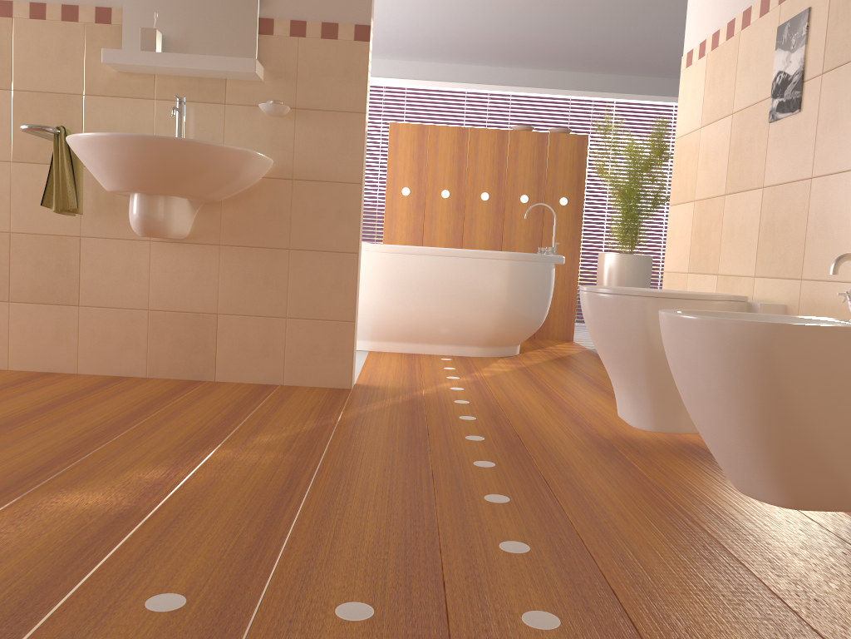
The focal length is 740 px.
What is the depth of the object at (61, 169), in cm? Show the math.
Edge pixels: (68, 130), (53, 211)
Real size: about 29.4 cm
Apparent size = sqrt((68 - 53)^2 + (211 - 130)^2) = 82 px
Distance from the camera = focal length * real size / apparent size = 740 * 29.4 / 82 = 265.3 cm
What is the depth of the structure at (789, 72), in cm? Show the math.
Edge pixels: (793, 16), (784, 117)
Real size: about 28.5 cm
Apparent size = sqrt((793 - 784)^2 + (117 - 16)^2) = 101 px
Distance from the camera = focal length * real size / apparent size = 740 * 28.5 / 101 = 208.8 cm
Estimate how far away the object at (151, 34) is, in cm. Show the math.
Edge pixels: (154, 12), (154, 51)
Real size: about 14.3 cm
Apparent size = 51 - 12 = 39 px
Distance from the camera = focal length * real size / apparent size = 740 * 14.3 / 39 = 271.3 cm
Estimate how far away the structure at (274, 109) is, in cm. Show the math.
Edge pixels: (258, 106), (290, 109)
Real size: about 12.0 cm
Apparent size = sqrt((290 - 258)^2 + (109 - 106)^2) = 32 px
Distance from the camera = focal length * real size / apparent size = 740 * 12.0 / 32 = 277.5 cm
